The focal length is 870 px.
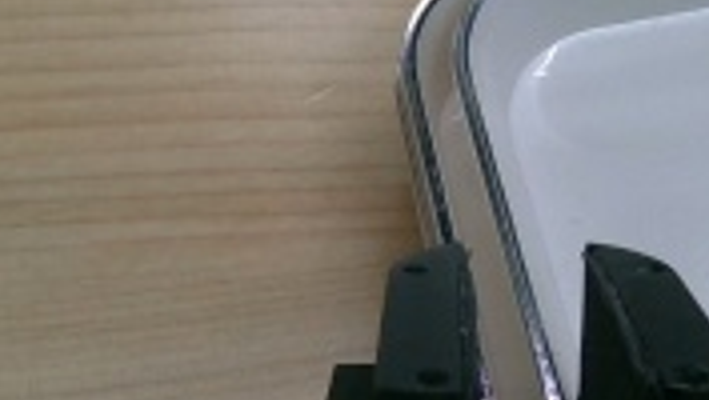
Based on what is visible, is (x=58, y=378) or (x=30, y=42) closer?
(x=58, y=378)

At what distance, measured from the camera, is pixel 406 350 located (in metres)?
0.08

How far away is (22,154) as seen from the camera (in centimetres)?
15.0

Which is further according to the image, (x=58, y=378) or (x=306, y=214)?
(x=306, y=214)

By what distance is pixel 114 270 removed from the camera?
13.9 cm

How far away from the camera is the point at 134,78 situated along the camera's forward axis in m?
0.16

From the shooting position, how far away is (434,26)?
0.460 feet

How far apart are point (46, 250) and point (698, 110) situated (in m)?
0.12

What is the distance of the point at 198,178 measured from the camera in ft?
0.49

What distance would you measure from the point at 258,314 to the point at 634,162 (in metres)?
0.07

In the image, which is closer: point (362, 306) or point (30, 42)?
point (362, 306)

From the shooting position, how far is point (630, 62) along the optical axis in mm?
167

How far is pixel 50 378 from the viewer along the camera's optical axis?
0.13 meters

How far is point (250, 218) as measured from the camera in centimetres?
14.7

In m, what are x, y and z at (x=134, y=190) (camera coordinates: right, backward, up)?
(-0.036, -0.148, 0.001)

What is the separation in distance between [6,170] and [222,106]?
0.122ft

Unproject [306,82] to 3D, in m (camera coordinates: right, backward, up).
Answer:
(-0.008, -0.166, 0.022)

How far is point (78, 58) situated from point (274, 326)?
0.06m

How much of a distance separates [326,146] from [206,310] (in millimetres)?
39

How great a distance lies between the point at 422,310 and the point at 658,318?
23 mm

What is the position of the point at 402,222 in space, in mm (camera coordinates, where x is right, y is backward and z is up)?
(9, -150, -4)
